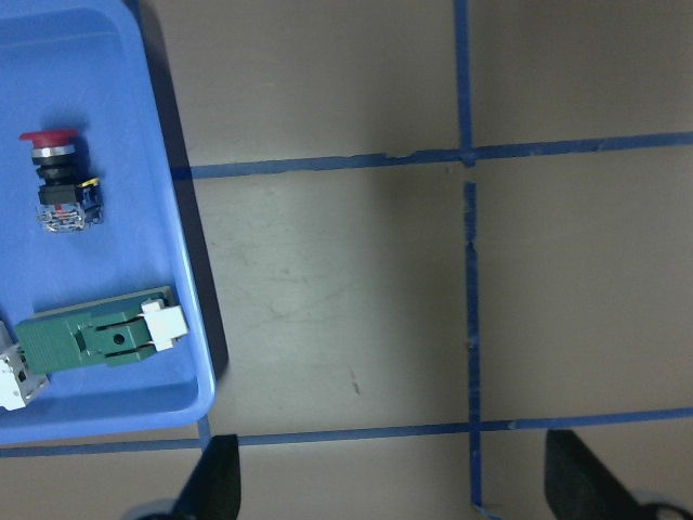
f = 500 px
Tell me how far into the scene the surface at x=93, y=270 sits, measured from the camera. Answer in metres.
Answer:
~0.414 metres
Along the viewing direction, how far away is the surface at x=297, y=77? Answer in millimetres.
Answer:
~377 millimetres
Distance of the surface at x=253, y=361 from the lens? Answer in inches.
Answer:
~17.1 inches
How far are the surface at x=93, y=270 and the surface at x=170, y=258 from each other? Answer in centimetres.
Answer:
~8.0 centimetres
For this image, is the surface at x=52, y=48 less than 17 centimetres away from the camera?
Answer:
No
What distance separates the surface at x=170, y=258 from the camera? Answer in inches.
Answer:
~15.1 inches
